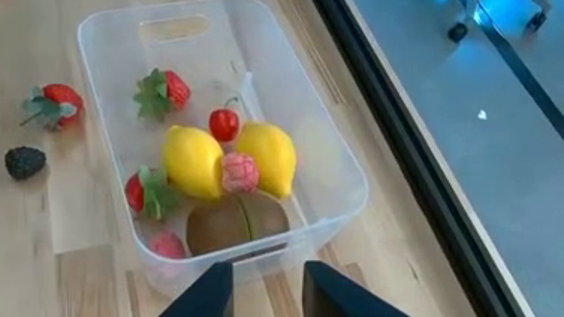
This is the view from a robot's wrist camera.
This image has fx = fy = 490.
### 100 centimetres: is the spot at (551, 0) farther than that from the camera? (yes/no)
Yes

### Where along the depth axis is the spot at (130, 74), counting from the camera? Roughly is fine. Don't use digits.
Forty centimetres

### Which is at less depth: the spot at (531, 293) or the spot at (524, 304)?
The spot at (524, 304)

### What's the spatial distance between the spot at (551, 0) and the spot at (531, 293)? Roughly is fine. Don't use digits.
One hundred forty-three centimetres

